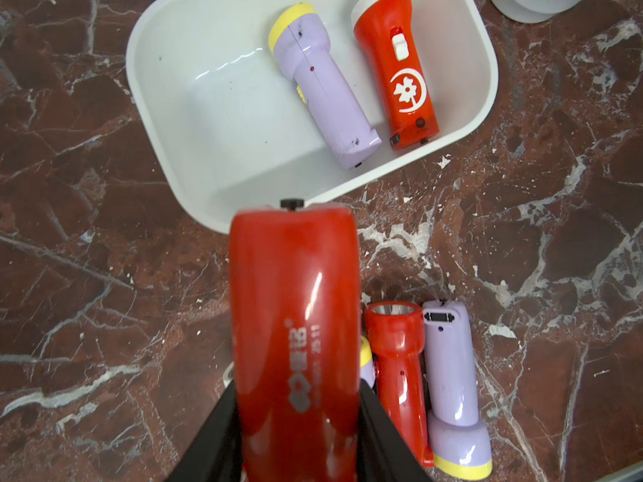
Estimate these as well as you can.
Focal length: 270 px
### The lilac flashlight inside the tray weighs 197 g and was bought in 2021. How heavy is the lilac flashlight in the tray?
197 g

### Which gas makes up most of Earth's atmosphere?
Nitrogen

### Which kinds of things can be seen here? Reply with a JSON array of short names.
["white tray", "red flashlights", "lilac flashlights", "red object with white logo", "black gripper fingers", "brown marbled surface"]

### What depth does the camera see the point at (458, 465) at? [cm] Digits only.
21

### What's the length of the vector from the plain red flashlight seen at (291, 325) to the white storage box seen at (149, 104)? [cm] Digits only.
19

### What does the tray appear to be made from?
White plastic

### If I'm looking through this camera, how far away is the white storage box seen at (149, 104)? [cm] Digits only.
18

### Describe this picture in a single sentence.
A black gripper holds a glossy red object above a brown marbled surface, with red and lilac flashlights lying in and near a white tray.

